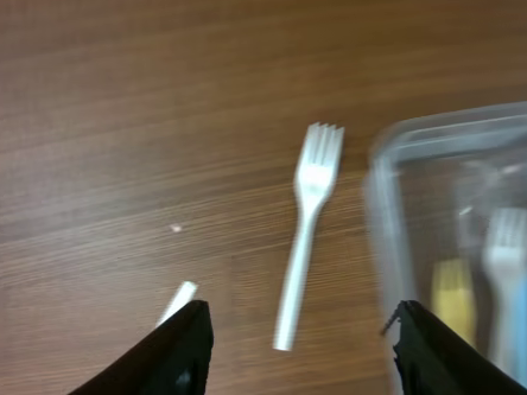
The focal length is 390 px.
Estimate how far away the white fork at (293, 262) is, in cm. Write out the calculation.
Actual size ≈ 16.7 cm
Edge pixels: (274, 342), (328, 126)
Size in the image = √((328 - 274)² + (342 - 126)²) = 223 px
Depth = focal length × actual size / size in the image = 390 × 16.7 / 223 = 29.2 cm
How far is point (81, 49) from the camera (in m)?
0.299
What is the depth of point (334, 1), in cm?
31.1
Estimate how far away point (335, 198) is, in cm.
29.5
